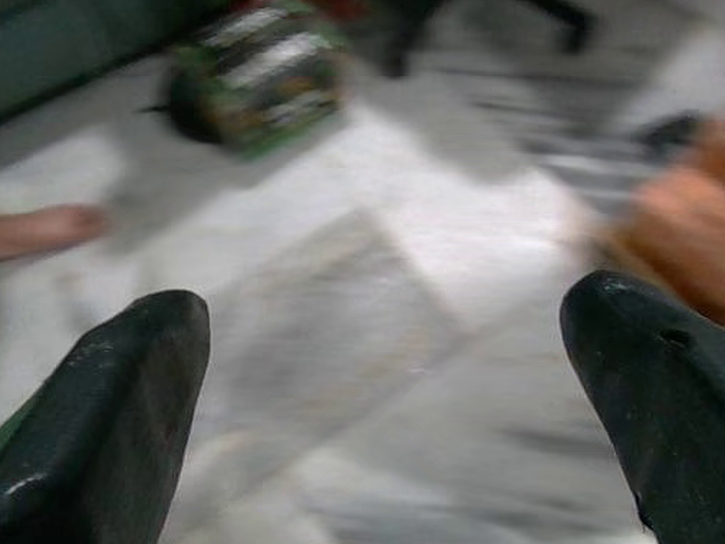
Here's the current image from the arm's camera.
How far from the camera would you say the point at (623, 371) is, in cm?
8.3

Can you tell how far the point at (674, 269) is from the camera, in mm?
803

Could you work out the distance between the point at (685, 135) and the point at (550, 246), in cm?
30.5

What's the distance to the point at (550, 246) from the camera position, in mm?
881

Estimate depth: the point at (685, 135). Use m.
0.943

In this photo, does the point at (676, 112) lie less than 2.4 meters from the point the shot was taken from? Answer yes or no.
yes

